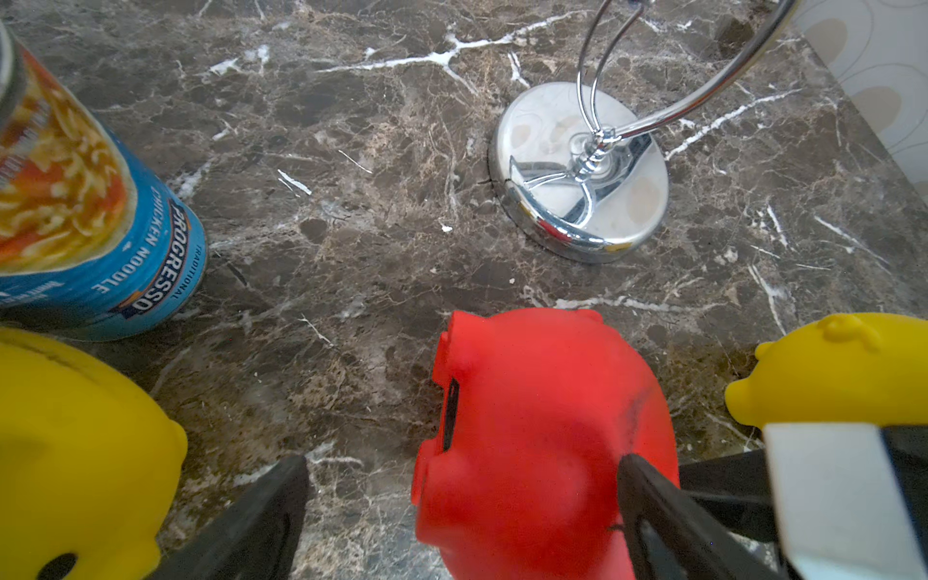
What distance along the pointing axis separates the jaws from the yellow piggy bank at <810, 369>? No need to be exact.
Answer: Close to 8 centimeters.
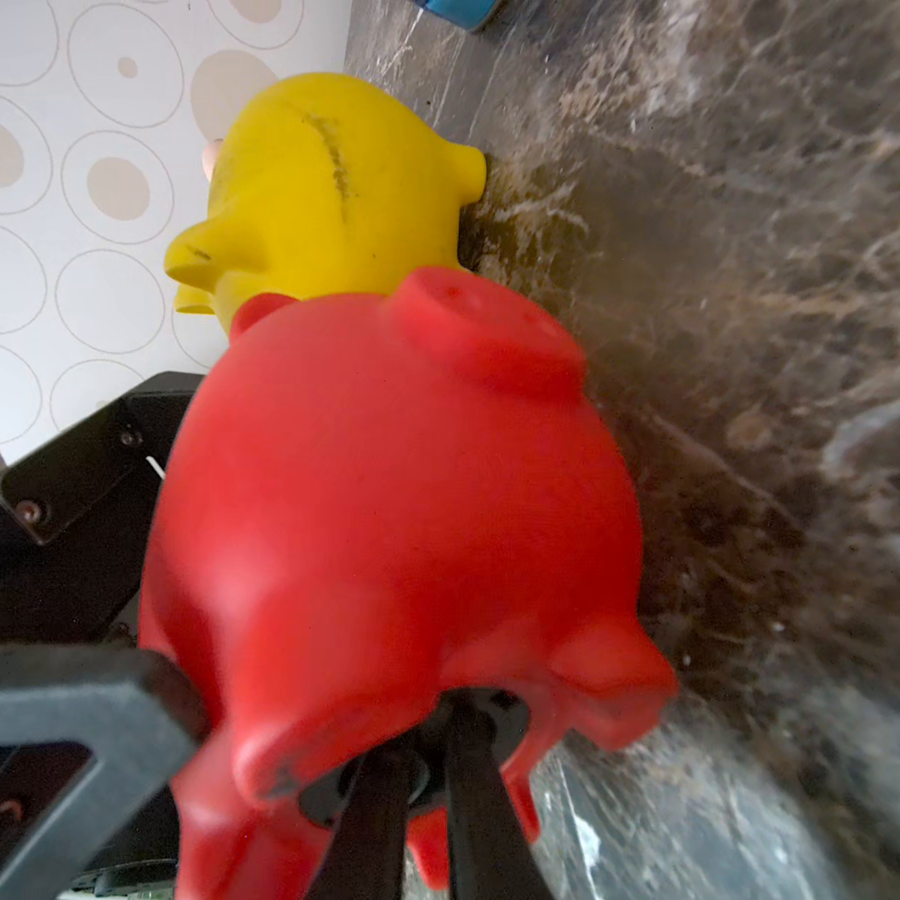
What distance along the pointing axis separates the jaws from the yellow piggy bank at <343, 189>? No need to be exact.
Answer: Close to 12 centimeters.
